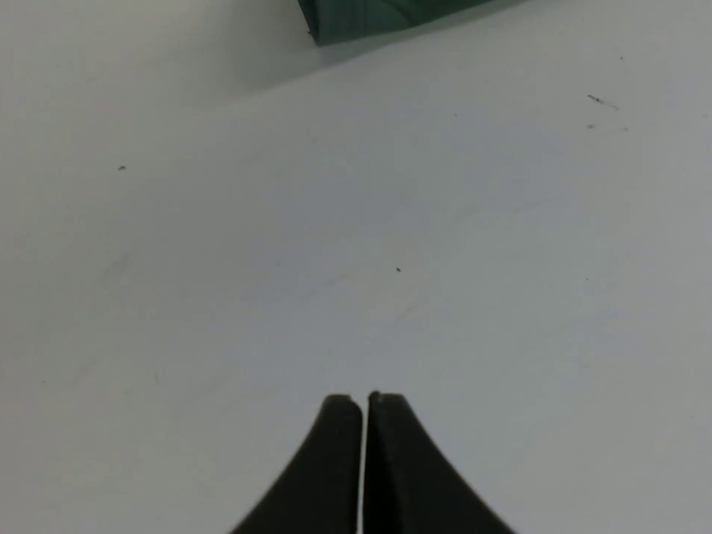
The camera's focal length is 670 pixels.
Q1. I want to know how far the surface at (x=360, y=132) is from the camera.
A1. 31.5 centimetres from the camera.

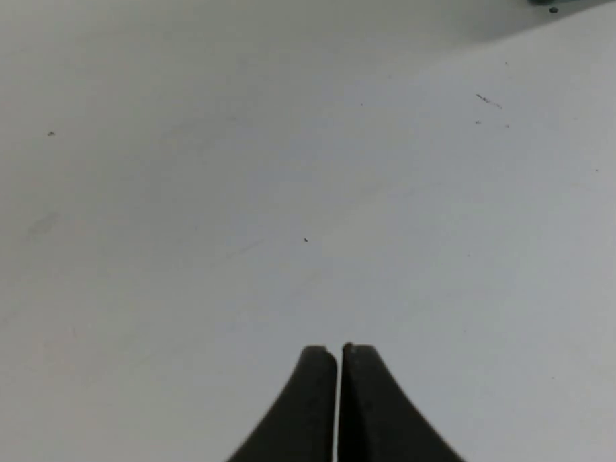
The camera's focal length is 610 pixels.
Q2. I want to know how far the surface at (x=264, y=420) is from the camera.
A2. 8.7 centimetres from the camera.

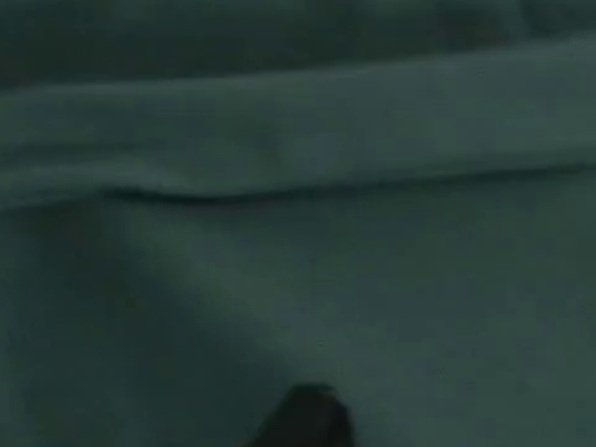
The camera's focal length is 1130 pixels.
Q3. I want to know how far the surface at (x=346, y=296) is from the camera.
A3. 21.4 centimetres from the camera.

